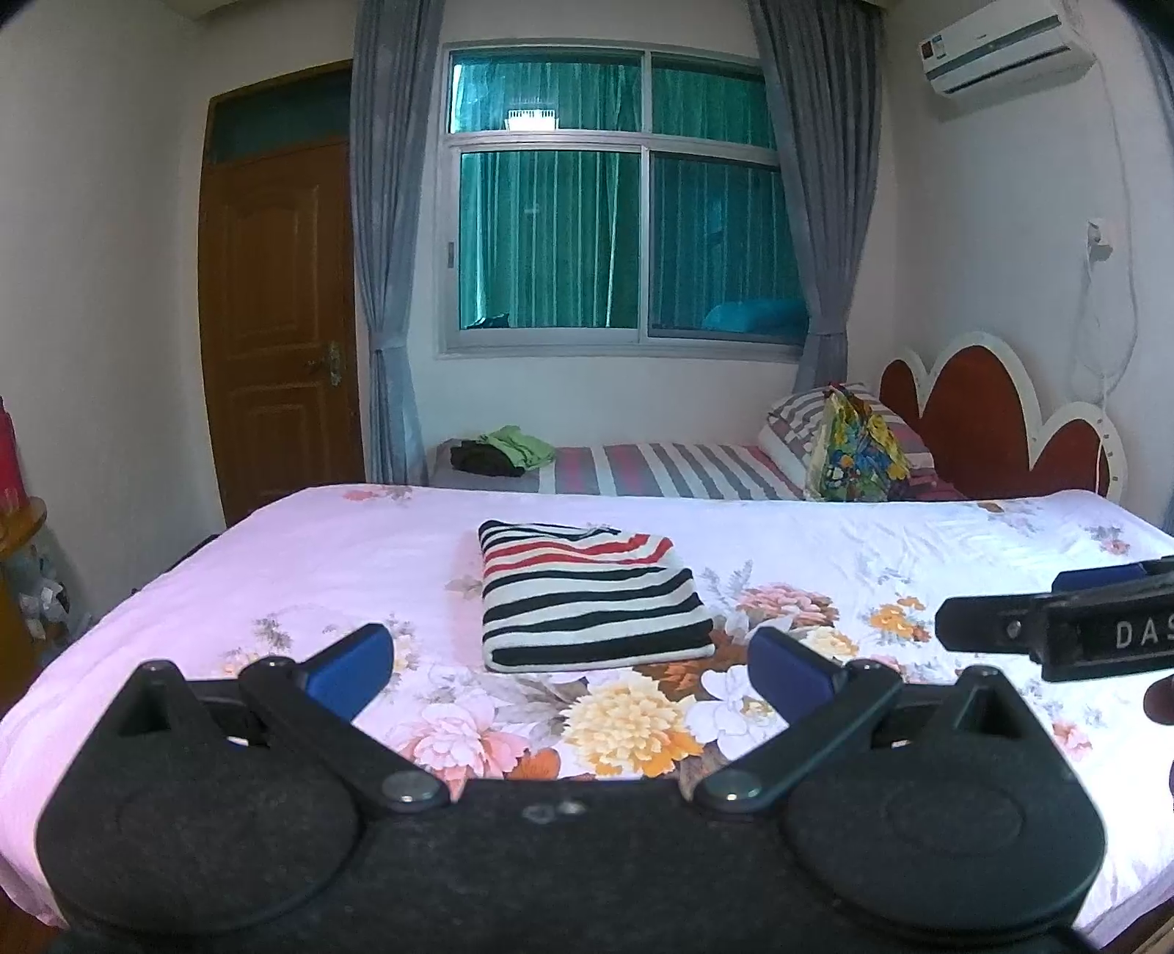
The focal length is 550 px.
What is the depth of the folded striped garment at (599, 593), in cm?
55.3
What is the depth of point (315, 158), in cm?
174.8
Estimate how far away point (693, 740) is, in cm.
37.6
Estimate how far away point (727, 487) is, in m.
1.718
